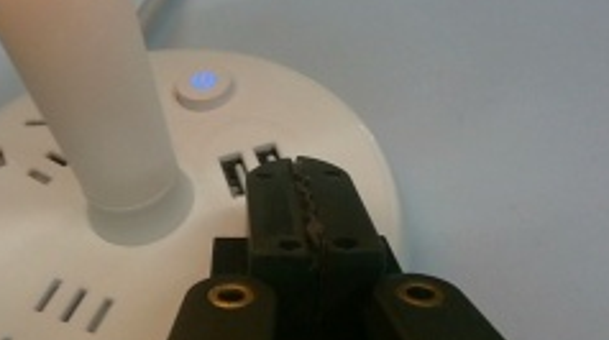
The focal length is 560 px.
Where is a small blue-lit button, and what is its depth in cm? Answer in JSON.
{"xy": [205, 88], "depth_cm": 14.8}
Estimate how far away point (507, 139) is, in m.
0.168
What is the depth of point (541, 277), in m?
0.139
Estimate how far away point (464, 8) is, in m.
0.210
